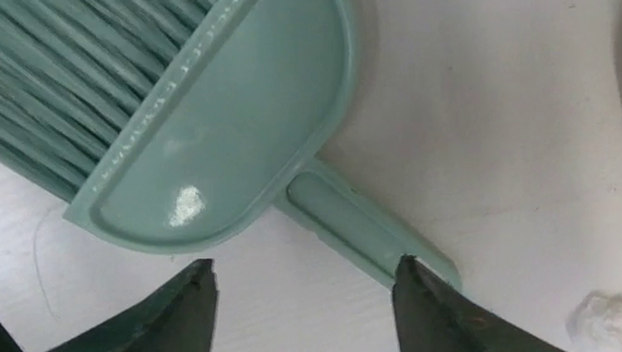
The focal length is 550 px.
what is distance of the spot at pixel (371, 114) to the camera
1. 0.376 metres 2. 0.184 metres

2

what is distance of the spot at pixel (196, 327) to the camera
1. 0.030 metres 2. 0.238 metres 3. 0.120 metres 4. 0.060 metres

3

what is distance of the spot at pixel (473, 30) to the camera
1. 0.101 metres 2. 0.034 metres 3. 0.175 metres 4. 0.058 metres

3

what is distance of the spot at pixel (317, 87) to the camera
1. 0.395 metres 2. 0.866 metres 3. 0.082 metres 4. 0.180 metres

4

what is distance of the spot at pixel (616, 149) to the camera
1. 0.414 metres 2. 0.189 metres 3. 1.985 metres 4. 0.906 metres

2

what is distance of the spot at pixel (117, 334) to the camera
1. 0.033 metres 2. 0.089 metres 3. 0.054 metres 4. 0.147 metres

2

